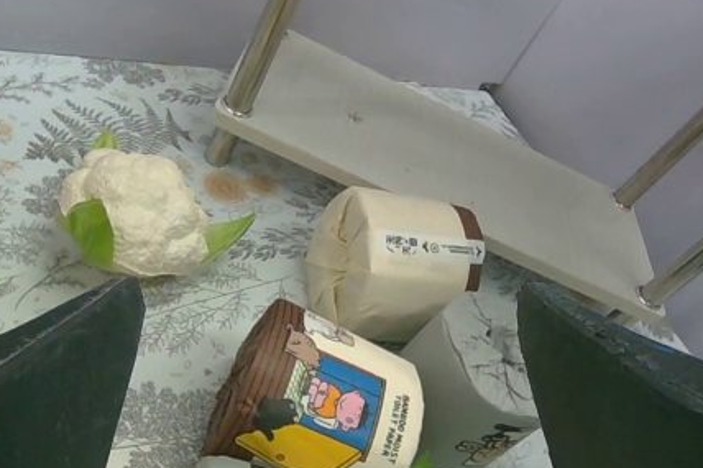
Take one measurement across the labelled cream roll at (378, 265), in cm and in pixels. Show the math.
True size ≈ 14.4 cm
Edges: (308, 253), (478, 283)
Apparent size = √((478 − 308)² + (283 − 253)²) = 173 px
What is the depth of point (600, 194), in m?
0.773
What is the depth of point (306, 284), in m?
0.568
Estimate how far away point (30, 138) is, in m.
0.543
